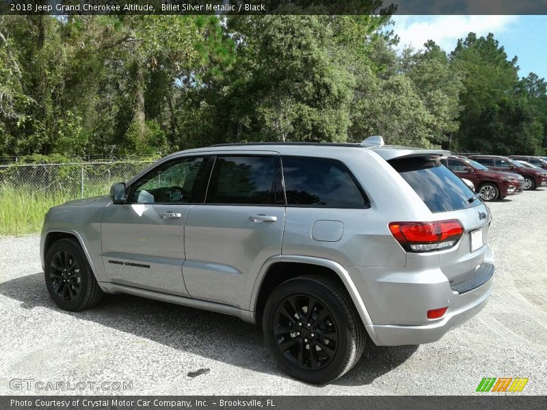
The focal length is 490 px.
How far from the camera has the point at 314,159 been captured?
12.9ft

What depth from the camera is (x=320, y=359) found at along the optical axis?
12.1 ft

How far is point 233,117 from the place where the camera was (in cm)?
2839

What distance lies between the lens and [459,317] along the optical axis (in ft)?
11.7

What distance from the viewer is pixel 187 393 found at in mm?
3539

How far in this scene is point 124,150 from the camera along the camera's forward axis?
25844mm

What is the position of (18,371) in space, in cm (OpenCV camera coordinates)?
(-204, 133, 390)

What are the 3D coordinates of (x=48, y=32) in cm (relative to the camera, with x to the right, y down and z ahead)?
(-872, -668, 1891)

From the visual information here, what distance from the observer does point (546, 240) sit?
10219 mm

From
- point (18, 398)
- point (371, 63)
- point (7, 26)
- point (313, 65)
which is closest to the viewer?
point (18, 398)

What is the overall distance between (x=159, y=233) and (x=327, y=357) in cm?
191

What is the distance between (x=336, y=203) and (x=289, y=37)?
2164 centimetres

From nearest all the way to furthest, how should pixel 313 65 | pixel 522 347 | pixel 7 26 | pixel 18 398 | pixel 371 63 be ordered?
pixel 18 398
pixel 522 347
pixel 7 26
pixel 313 65
pixel 371 63

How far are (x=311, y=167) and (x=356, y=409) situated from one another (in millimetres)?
1816

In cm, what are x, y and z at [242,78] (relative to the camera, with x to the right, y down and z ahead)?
(-178, -721, 2789)

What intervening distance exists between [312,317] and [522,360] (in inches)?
76.7

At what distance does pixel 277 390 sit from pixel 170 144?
31.9 meters

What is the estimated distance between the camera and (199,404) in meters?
3.40

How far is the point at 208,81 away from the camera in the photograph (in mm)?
30703

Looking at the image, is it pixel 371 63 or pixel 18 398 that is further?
pixel 371 63

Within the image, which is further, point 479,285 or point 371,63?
point 371,63

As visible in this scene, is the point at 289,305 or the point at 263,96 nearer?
the point at 289,305

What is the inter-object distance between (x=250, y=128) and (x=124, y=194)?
76.0ft
